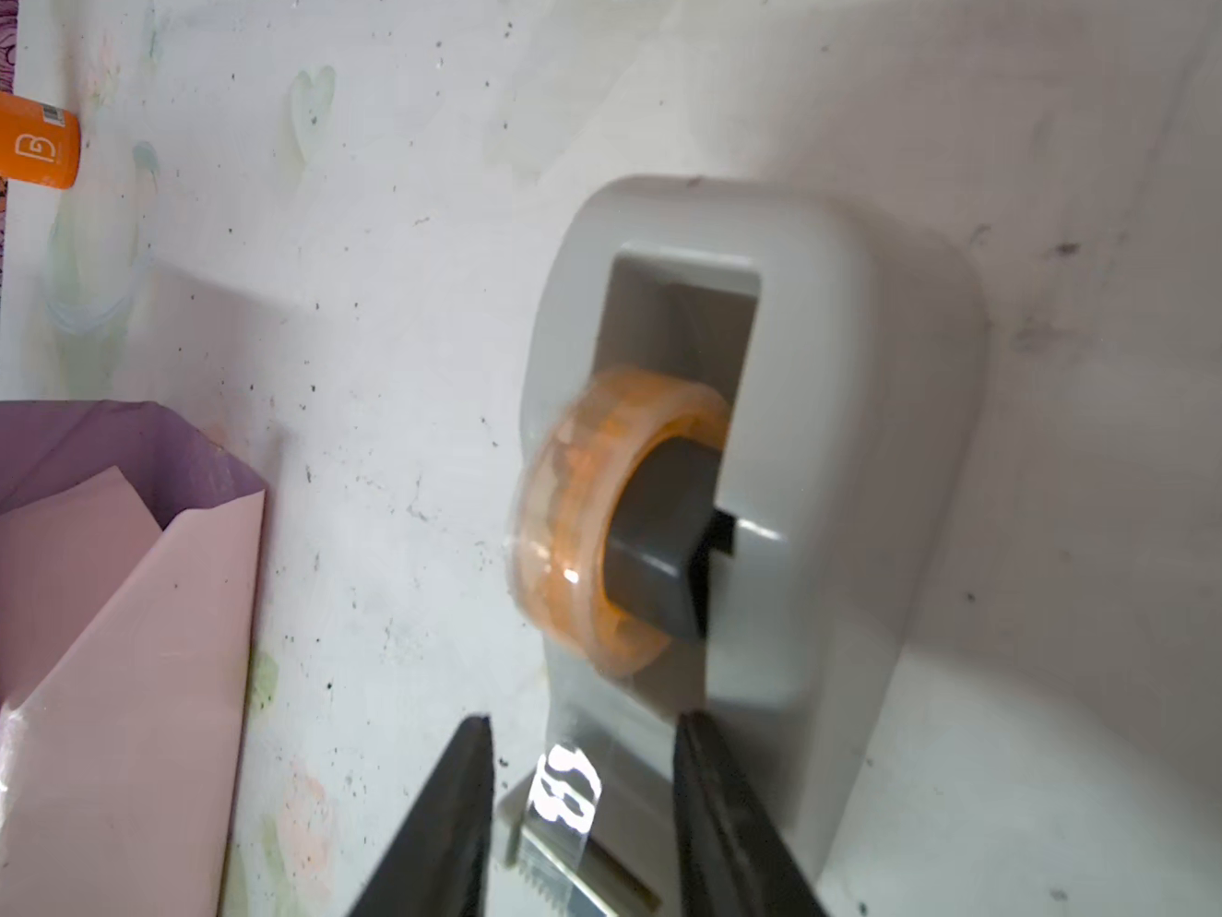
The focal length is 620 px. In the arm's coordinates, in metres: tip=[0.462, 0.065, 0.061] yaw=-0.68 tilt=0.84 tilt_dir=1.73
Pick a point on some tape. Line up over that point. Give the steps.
Tape: pixel (564, 793)
Going straight down, the gripper lands at: (624, 722)
Error right in the picture ≈ -0.011 m
Error up in the picture ≈ -0.013 m
Picture right, in the arm's axes = (cos(yaw), sin(yaw)) = (cos(-0.68), sin(-0.68)) = (0.778, -0.629)
Picture up, in the arm's axes = (-sin(yaw), cos(yaw)) = (0.629, 0.778)
Move = error right × picture right + error up × picture up = -0.011 × (0.778, -0.629) + (-0.013) × (0.629, 0.778) = (-0.017, -0.003) m
New position = tip + move = (0.462, 0.065) + (-0.017, -0.003) = (0.445, 0.062) m
Length of the move = √((-0.017)² + (-0.003)²) = 0.017 m
Already lined up (within 0.02 m)? 0.017 < 0.02, so yes
